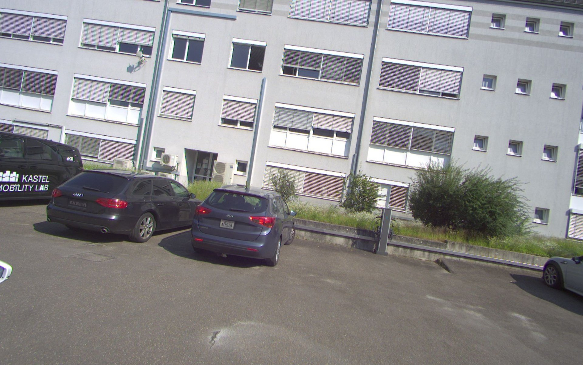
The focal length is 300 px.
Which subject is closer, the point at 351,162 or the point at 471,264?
the point at 471,264

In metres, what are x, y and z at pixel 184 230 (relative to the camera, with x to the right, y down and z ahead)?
(-3.12, 1.08, 8.61)

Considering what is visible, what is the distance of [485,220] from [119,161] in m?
17.1

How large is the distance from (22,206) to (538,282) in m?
14.5

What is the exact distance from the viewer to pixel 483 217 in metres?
10.2

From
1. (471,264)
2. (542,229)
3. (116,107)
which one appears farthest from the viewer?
(116,107)

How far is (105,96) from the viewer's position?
16.8 metres

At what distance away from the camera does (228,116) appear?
1629cm

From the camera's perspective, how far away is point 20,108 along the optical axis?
17004 millimetres

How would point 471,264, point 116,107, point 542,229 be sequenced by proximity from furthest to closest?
point 116,107 > point 542,229 > point 471,264

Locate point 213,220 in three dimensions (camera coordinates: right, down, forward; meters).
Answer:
(-1.48, 0.52, 5.55)

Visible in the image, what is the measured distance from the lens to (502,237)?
9789 millimetres

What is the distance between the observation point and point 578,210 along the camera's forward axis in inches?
581

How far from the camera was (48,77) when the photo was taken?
64.8 feet

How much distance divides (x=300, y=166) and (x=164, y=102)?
830 cm

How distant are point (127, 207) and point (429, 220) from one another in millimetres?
10387

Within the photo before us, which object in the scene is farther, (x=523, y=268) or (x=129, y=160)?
(x=129, y=160)

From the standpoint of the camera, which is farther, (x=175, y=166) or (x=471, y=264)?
(x=175, y=166)

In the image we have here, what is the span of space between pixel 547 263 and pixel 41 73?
24.7 metres

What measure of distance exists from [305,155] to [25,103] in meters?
16.4

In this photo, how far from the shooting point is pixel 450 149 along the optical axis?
51.0 ft

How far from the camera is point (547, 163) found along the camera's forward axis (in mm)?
15043

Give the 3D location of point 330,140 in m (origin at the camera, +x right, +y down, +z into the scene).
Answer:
(1.98, -2.57, 15.92)
